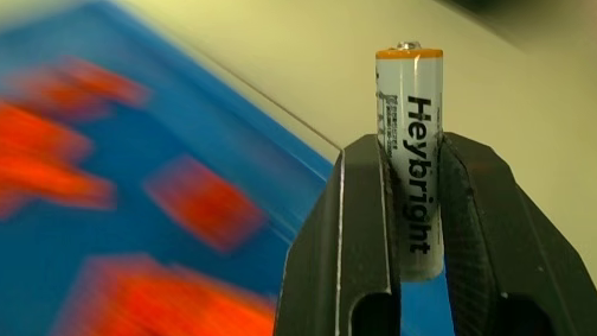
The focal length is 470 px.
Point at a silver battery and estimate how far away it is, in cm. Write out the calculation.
Location: (410, 171)
Opposite edges: (409, 42), (410, 281)
Apparent size = √((410 - 409)² + (281 - 42)²) = 239 px
Actual size ≈ 4.7 cm
Distance from the camera = focal length × actual size / apparent size = 470 × 4.7 / 239 = 9.2 cm
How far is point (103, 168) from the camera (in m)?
0.247
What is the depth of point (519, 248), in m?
0.062
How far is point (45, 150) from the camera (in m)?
0.249
